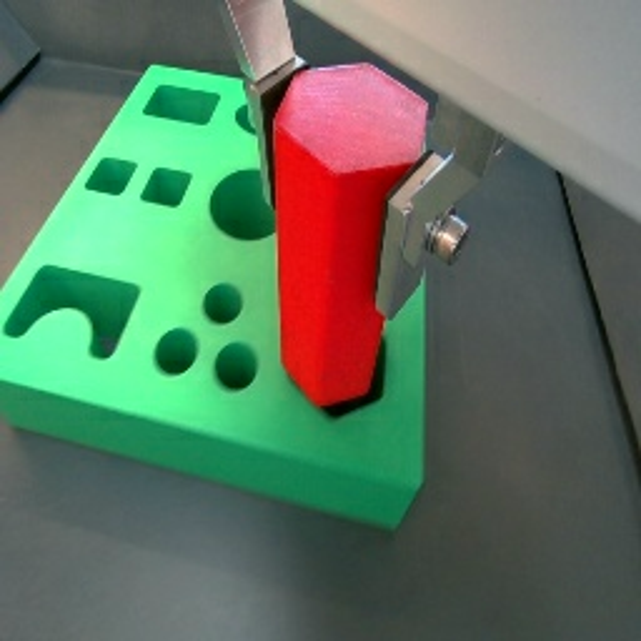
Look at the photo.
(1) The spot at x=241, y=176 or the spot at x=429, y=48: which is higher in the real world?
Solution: The spot at x=429, y=48.
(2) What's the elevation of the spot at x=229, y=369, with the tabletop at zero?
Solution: 4 cm.
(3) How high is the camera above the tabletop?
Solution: 21 cm.
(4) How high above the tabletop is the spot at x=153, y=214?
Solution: 5 cm.
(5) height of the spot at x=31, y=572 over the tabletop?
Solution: 0 cm.
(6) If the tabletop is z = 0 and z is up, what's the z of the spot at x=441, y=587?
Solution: 0 cm.
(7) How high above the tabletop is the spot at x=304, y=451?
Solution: 5 cm.
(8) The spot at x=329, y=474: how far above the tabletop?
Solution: 4 cm.
